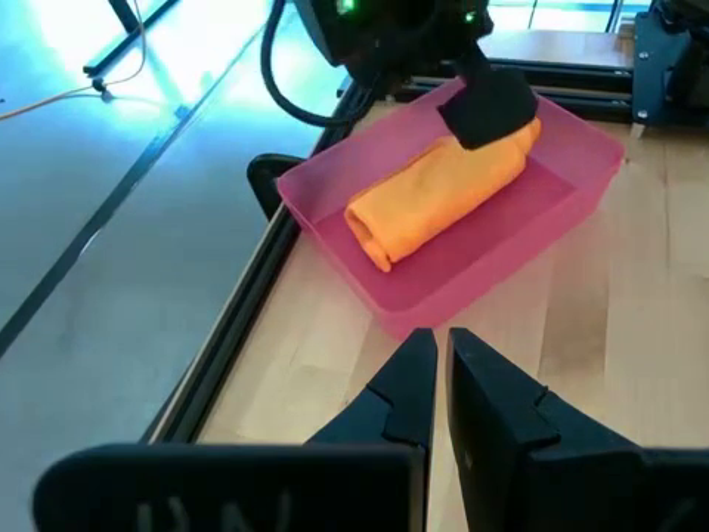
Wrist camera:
**Question:** Looking at this photo, what's the depth of the basket at [572, 200]? Report lengths in centimetres.
**Answer:** 37.5

**Question:** What's the range from the camera to the spot at pixel [163, 481]? Report lengths in centimetres.
**Answer:** 3.6

**Question:** how much deeper in the frame is the spot at pixel [25, 389] than the spot at pixel [504, 509]
Report lengths in centimetres.
**Answer:** 141.5

